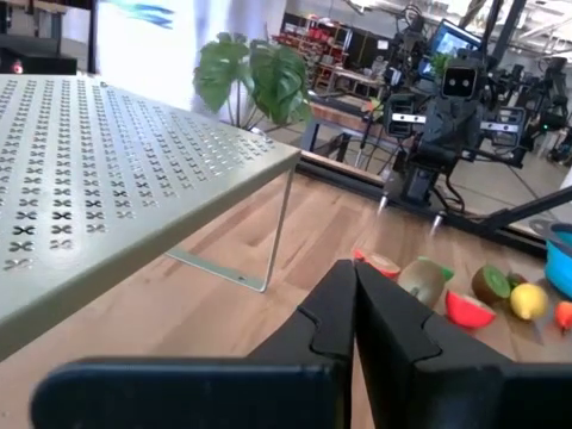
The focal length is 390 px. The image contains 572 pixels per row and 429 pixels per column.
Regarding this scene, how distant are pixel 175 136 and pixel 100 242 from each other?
16.2cm

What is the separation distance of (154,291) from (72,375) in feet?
1.117

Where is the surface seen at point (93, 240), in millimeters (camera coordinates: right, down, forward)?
(-73, 10, 153)

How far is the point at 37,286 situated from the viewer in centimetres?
12.4

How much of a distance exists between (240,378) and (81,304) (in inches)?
4.84

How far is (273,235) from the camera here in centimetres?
51.6

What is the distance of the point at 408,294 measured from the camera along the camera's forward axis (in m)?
0.082

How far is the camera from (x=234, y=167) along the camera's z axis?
0.268 meters

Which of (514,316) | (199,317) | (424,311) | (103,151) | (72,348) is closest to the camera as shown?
(424,311)

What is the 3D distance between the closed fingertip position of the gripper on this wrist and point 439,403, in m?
0.060

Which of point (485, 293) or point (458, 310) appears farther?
point (485, 293)

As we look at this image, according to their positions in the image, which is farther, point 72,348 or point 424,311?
point 72,348

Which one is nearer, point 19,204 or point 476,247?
point 19,204

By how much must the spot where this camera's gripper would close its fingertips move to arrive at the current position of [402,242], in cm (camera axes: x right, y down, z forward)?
(17.2, 2.6, 51.1)

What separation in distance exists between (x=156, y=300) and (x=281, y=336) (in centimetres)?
30.6

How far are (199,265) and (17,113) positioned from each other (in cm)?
20.7

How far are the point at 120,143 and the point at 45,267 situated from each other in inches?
5.55

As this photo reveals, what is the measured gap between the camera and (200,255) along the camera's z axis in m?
0.428

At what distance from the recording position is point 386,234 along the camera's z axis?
63.4 cm

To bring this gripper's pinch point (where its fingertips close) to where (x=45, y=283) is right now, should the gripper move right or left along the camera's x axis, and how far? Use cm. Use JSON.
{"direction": "left", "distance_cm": 9.4}

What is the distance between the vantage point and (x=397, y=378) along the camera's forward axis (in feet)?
0.214

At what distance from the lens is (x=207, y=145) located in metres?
0.298

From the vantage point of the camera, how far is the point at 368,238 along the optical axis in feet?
1.941

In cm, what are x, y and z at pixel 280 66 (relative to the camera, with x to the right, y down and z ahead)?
(-0.7, -20.5, 53.7)

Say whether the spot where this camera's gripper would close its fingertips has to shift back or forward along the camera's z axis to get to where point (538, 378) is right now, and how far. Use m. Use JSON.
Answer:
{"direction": "back", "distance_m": 0.076}

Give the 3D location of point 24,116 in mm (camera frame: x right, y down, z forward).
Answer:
(-167, -63, 259)

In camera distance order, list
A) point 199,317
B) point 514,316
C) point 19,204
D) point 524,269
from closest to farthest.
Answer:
point 19,204 → point 199,317 → point 514,316 → point 524,269
